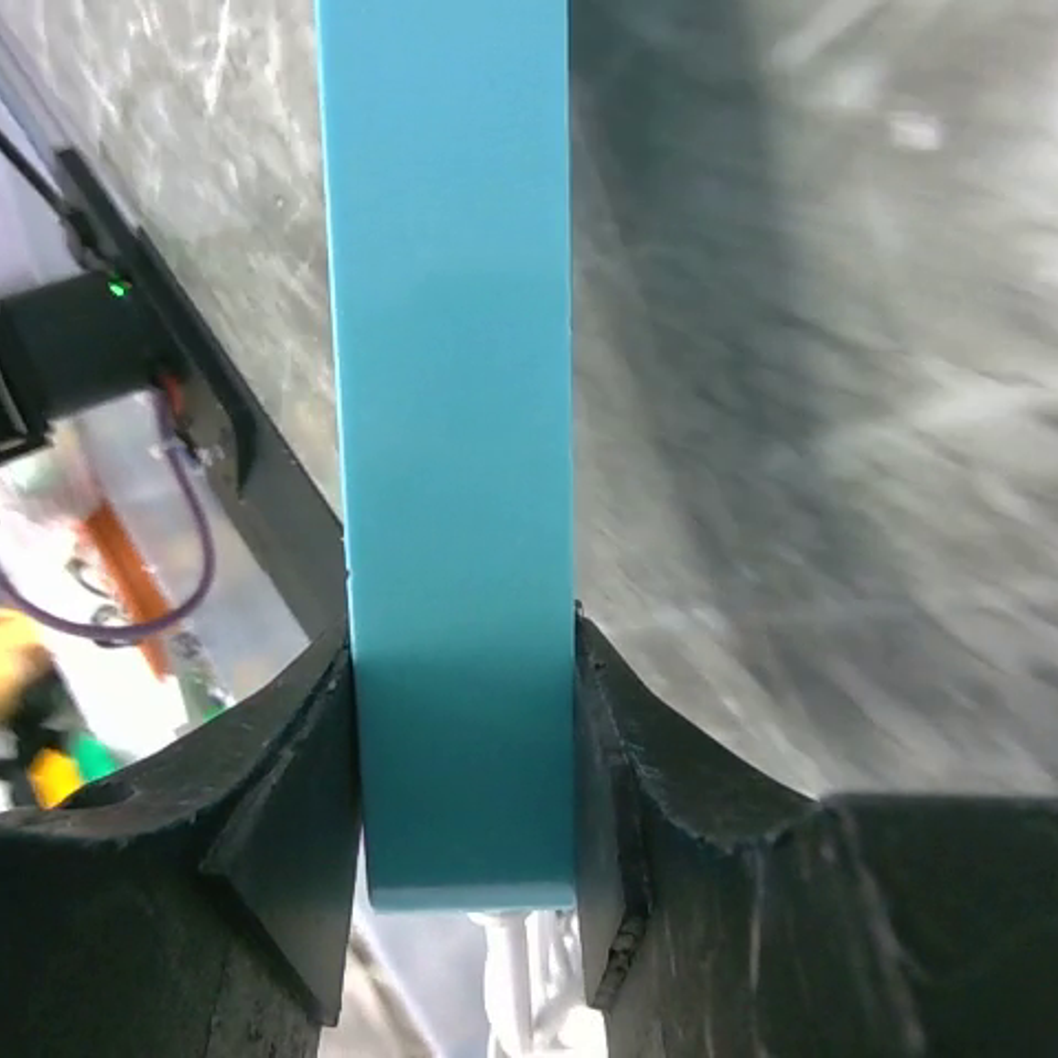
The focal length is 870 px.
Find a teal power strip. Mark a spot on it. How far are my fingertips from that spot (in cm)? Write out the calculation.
Where the fingertips would meet: pixel (470, 632), depth ≈ 14.9 cm
Teal power strip: pixel (444, 93), depth ≈ 10.7 cm
Ahead = object depth − fingertip depth = 10.7 − 14.9 = -4.2 cm
Right of the fingertips ≈ -0.2 cm
Down from the fingertips ≈ -7.2 cm
Distance = √(ahead² + right² + down²) = √((-4.2)² + (-0.2)² + (-7.2)²) = 8.3 cm
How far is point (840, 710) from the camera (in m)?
0.16
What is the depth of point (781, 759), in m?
0.18
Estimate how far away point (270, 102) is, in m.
0.25
